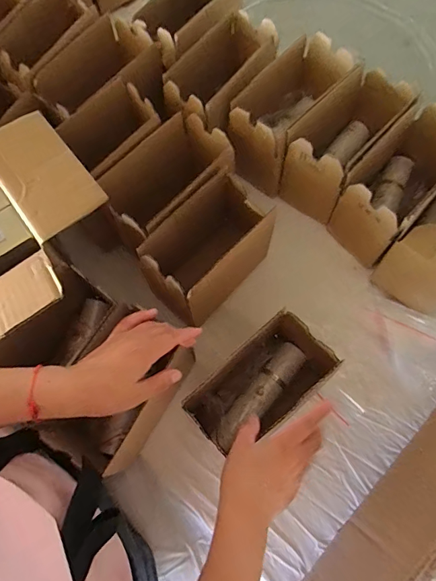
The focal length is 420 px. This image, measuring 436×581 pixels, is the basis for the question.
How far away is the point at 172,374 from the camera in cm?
43.9

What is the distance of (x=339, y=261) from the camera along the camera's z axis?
70.3 cm

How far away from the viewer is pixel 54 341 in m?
0.632

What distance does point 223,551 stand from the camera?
0.349 meters

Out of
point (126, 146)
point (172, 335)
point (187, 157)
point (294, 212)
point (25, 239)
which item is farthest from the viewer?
point (294, 212)

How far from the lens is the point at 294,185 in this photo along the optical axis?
68.0 centimetres

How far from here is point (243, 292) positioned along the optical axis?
0.711 m

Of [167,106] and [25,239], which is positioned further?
[167,106]

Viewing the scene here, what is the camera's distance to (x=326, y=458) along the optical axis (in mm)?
598

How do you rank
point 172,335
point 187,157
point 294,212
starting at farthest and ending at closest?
point 294,212, point 187,157, point 172,335

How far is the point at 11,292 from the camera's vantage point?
45.1cm

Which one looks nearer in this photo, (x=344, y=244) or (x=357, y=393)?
(x=357, y=393)

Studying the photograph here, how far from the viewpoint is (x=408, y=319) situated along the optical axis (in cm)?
64.1

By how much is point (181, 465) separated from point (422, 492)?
1.047 feet

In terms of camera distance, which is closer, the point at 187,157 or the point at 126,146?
the point at 126,146

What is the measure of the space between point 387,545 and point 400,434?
0.208m

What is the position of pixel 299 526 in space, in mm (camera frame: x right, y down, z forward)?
(112, 324, 569)

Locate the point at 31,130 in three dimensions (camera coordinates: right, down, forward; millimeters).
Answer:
(-248, -214, 552)

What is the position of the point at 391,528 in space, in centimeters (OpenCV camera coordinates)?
(18.3, 25.1, 43.7)

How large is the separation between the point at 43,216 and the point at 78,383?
0.749ft

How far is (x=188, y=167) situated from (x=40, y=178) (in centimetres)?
22.8

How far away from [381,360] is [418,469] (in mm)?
181

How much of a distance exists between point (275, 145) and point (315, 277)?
0.227m
